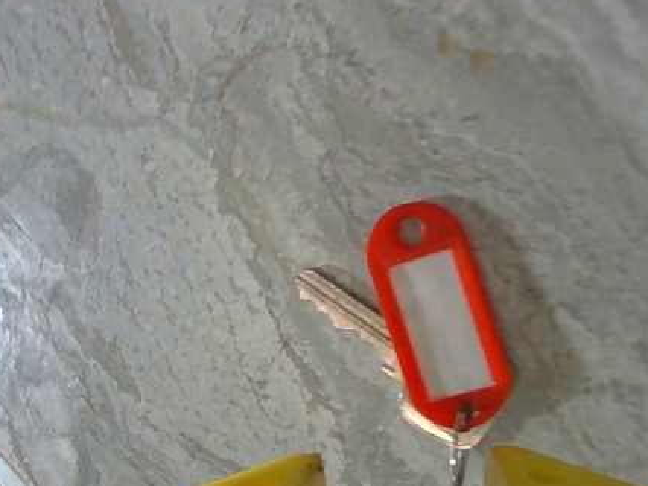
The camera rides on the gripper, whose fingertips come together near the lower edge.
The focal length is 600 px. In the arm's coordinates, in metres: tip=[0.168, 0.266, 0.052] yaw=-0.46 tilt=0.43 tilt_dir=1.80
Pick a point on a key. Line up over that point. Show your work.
Key: pixel (435, 322)
Where the gripper would land: (449, 404)
Error right in the image ≈ -0.004 m
Error up in the image ≈ 0.016 m
Image right, in the arm's axes = (cos(yaw), sin(yaw)) = (cos(-0.46), sin(-0.46)) = (0.896, -0.444)
Image up, in the arm's axes = (-sin(yaw), cos(yaw)) = (0.444, 0.896)
Move = error right · image right + error up · image up = -0.004 · (0.896, -0.444) + 0.016 · (0.444, 0.896) = (0.004, 0.016) m
Goal = tip + move = (0.168, 0.266) + (0.004, 0.016) = (0.172, 0.282) m
Length of the move = √(0.004² + 0.016²) = 0.016 m
Lined up before the move (within 0.02 m)? 0.016 < 0.02, so yes
